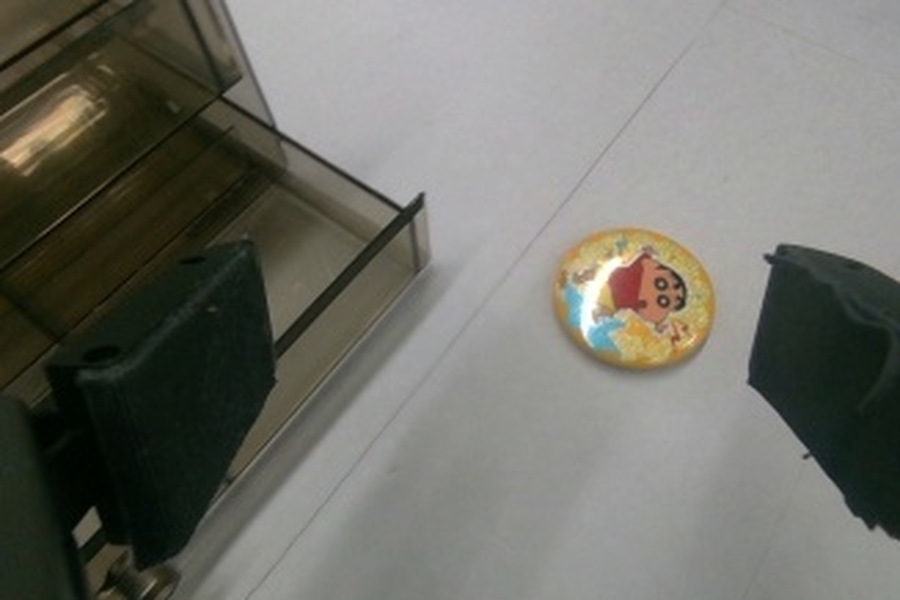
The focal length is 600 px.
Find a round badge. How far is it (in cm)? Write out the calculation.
Pixel: (634, 284)
Edge pixels: (557, 298), (714, 298)
Span in pixels = 714 - 557 = 157 px
True span ≈ 4.3 cm
Depth = focal length × true span / span in pixels = 600 × 4.3 / 157 = 16.4 cm
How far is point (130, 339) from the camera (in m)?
0.07
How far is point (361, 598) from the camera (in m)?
0.14
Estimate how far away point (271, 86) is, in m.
0.21
